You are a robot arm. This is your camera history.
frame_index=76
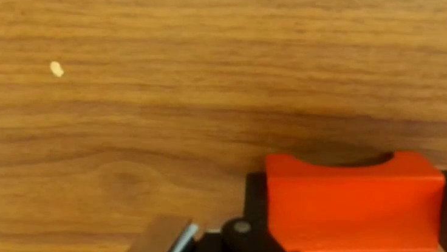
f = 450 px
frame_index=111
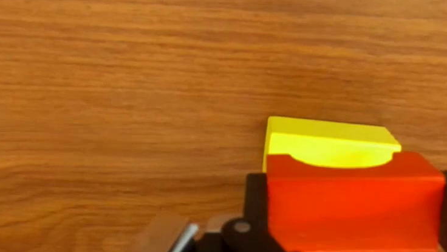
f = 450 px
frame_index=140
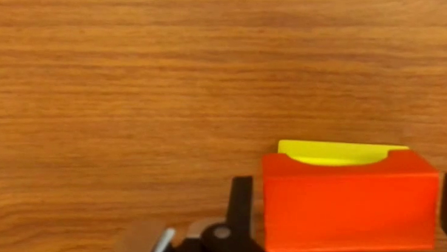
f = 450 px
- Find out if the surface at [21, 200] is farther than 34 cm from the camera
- No
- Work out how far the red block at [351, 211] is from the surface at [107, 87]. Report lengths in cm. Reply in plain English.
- Somewhere around 12.7 cm.
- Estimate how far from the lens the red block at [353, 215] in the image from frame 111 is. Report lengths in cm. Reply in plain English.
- Its depth is about 14.9 cm.
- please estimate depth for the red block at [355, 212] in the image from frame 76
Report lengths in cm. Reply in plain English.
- The red block at [355, 212] in the image from frame 76 sits about 14.7 cm away.
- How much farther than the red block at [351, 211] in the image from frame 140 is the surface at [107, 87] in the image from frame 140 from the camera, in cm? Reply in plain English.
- Something like 6.7 cm.
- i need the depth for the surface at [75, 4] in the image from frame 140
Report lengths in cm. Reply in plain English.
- Estimated at 20.9 cm.
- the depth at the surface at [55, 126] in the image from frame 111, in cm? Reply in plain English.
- It's roughly 24.3 cm from the lens.
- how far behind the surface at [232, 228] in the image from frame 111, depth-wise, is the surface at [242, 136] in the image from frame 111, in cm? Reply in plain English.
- My estimate is 11.5 cm.
